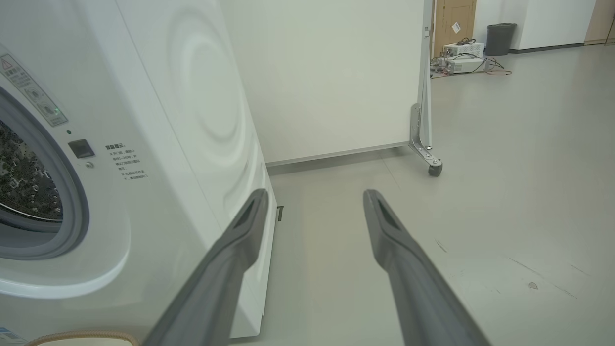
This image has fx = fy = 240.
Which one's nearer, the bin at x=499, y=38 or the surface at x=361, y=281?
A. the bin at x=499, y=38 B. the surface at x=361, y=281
B
